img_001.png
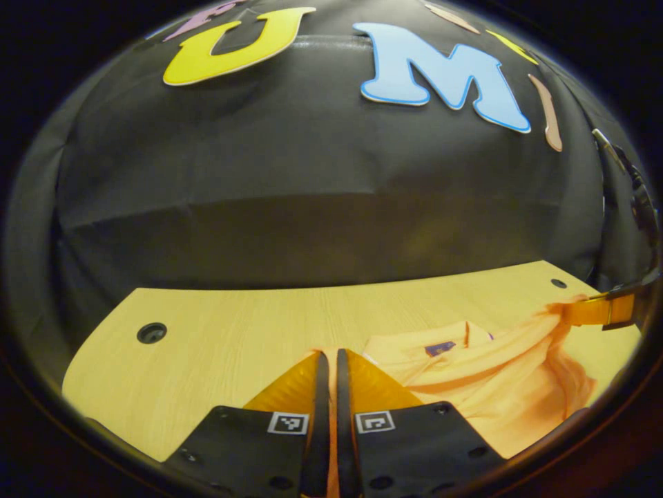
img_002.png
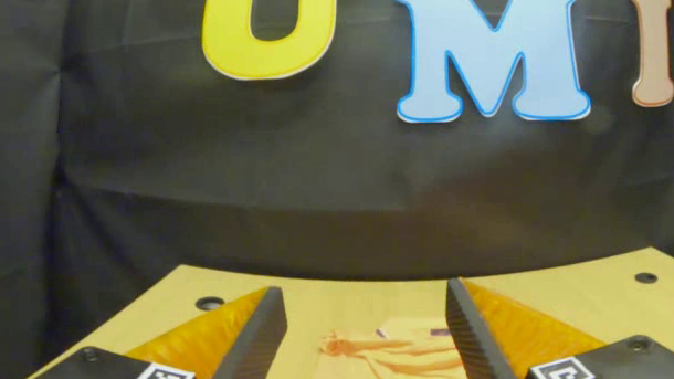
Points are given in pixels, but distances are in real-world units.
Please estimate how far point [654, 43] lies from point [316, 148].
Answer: 79.6 cm
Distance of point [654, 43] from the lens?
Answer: 47.0 cm
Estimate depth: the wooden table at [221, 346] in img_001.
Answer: 22.4 cm
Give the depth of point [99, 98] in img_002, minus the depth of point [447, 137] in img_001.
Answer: 41.8 cm
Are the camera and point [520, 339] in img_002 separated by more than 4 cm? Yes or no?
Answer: Yes
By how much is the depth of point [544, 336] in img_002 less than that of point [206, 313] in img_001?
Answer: 19.0 cm
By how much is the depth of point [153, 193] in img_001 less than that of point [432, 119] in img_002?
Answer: 32.5 cm
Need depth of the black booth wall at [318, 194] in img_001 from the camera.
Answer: 32.3 cm
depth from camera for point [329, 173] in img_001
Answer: 31.4 cm
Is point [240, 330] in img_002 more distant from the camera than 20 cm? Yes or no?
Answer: No
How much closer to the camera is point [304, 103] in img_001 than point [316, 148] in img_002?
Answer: 39.1 cm
